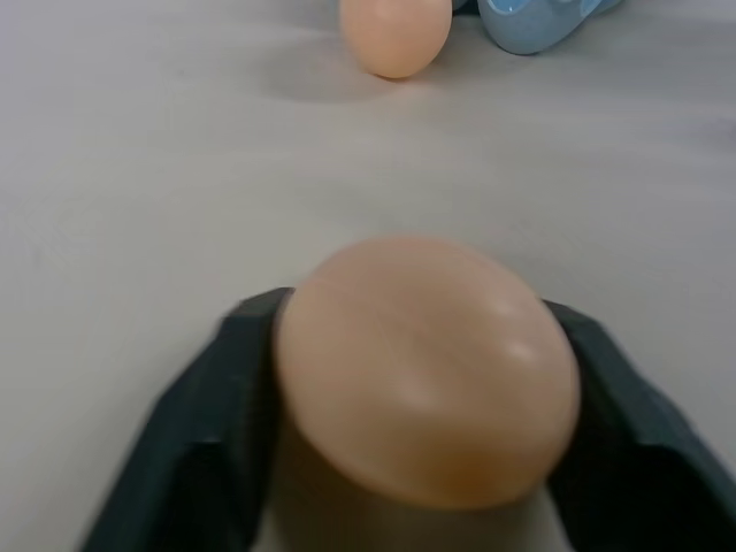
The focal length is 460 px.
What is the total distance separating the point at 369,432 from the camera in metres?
0.062

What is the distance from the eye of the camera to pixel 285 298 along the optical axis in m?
0.084

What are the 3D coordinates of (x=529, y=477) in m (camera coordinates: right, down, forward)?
(0.022, 0.028, 0.063)

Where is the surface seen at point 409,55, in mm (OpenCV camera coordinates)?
(15, -78, 159)

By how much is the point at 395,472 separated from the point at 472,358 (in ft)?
0.061

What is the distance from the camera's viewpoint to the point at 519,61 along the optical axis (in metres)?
0.187

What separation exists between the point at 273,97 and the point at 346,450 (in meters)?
0.136

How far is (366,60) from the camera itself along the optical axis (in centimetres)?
16.5

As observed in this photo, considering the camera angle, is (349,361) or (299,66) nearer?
(349,361)

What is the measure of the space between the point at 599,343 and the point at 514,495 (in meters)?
0.028

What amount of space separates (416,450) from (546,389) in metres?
0.020

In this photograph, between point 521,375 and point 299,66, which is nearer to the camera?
point 521,375

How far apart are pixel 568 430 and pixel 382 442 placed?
27 millimetres

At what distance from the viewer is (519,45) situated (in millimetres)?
184

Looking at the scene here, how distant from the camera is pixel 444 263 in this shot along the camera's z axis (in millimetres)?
74

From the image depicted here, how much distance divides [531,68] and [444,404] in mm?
169

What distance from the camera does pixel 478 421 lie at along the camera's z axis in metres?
0.061

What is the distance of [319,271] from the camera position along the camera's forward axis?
0.077 meters

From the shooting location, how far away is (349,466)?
0.064 meters

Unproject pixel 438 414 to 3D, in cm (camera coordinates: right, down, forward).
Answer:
(0.9, 1.8, 6.1)

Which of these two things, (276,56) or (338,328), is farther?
(276,56)
